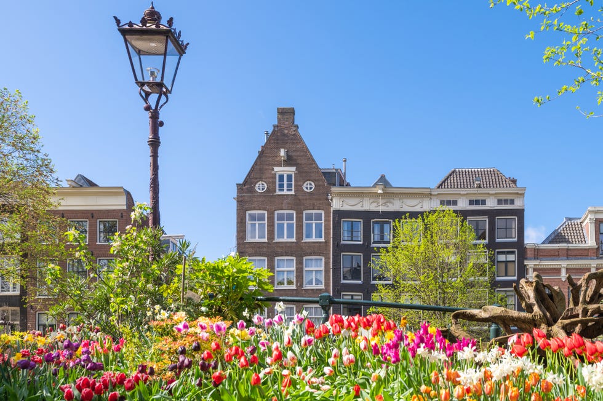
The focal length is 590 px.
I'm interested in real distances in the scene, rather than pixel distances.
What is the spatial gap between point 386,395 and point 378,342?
1.00m

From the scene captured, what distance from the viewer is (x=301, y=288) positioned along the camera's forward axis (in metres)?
35.0

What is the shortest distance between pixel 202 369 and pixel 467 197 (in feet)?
113

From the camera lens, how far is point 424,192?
35.7m

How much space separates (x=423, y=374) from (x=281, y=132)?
33.9 m

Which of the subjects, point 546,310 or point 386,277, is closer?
point 546,310

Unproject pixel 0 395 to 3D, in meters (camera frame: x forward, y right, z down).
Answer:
(3.23, -1.66, 1.08)

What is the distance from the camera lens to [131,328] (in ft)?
19.0

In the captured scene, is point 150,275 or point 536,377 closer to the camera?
point 536,377

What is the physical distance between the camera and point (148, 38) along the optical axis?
6.99 metres

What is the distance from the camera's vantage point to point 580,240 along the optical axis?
38.8 metres

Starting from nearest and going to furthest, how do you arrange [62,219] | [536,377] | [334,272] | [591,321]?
[536,377], [591,321], [62,219], [334,272]

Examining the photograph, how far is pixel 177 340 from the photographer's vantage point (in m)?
4.29

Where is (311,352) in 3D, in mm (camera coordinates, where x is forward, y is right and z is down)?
(4168, 72, 1084)

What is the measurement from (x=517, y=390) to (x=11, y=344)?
4.19 meters

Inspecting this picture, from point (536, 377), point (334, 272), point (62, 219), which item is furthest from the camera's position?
point (334, 272)

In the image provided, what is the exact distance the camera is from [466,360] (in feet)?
12.5

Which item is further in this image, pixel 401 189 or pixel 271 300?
pixel 401 189

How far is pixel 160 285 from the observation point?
6281 mm

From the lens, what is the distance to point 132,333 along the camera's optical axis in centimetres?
488

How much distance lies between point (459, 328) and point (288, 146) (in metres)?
32.5

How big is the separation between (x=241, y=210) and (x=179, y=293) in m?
30.0

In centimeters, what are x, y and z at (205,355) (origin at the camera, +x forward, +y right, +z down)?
(341, -56, 90)
